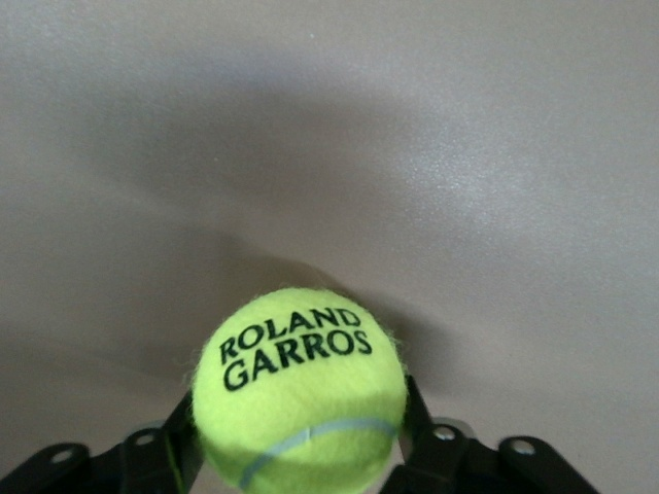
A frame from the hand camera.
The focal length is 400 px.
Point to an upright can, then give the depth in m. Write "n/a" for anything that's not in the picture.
n/a

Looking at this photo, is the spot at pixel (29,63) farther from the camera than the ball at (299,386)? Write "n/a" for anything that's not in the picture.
Yes.

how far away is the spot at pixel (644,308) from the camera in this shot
Roughly 0.16 m.

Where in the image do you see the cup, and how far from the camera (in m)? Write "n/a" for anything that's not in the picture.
n/a

